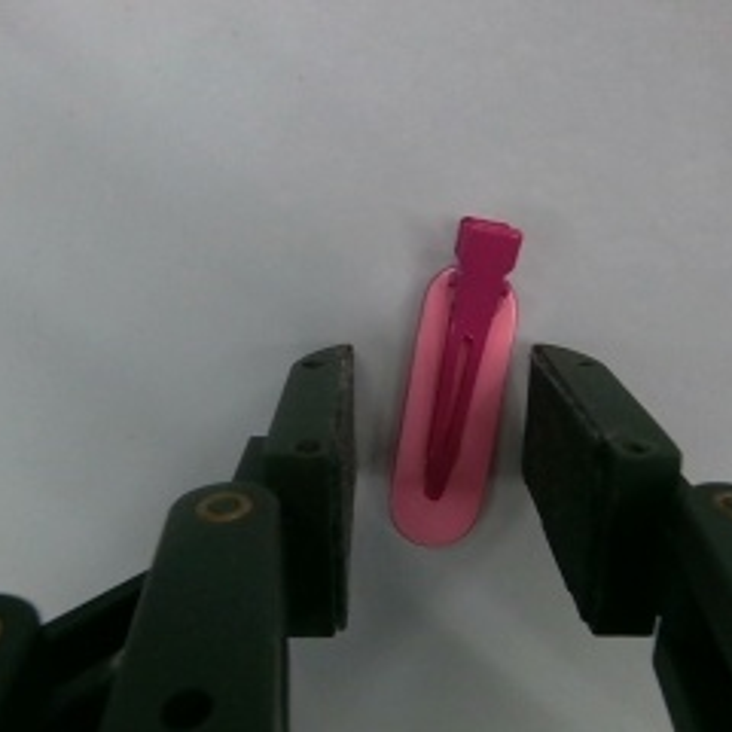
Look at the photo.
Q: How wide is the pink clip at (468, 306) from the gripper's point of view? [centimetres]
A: 1.5 cm
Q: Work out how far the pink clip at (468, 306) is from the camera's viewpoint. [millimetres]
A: 95 mm
